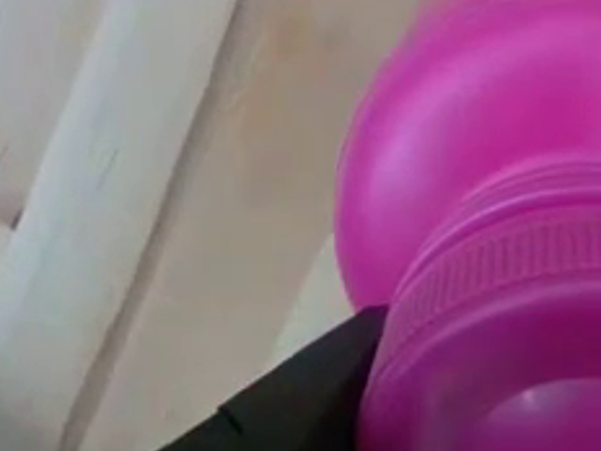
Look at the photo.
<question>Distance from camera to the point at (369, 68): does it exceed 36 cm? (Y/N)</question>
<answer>N</answer>
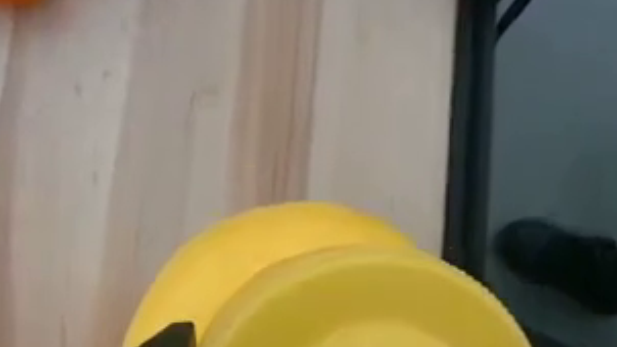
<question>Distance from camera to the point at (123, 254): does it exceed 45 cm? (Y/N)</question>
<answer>N</answer>
